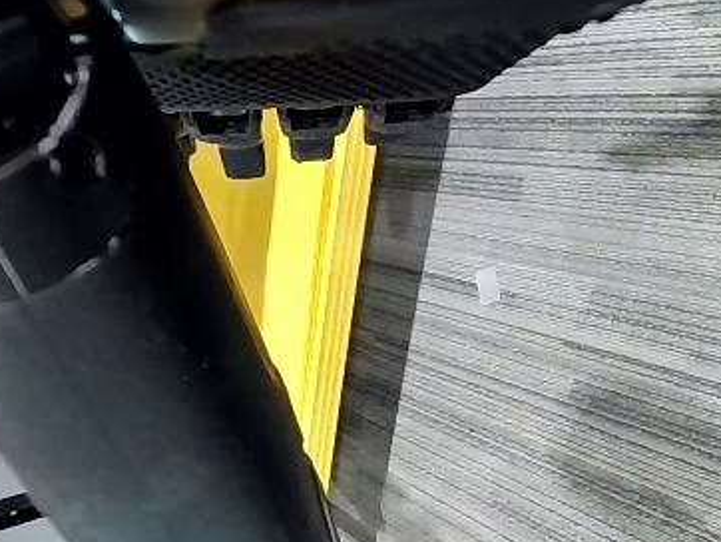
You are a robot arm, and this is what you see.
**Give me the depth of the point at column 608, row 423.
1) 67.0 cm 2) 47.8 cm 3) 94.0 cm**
1

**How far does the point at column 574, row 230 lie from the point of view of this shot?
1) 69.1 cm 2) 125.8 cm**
1

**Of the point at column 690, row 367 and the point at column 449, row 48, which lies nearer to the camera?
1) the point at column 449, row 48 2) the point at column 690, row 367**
1

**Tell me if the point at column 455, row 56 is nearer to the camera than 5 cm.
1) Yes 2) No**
2

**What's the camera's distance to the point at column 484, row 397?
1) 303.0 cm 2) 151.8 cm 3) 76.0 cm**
3

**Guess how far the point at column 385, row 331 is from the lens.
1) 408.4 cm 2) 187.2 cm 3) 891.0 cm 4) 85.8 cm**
4

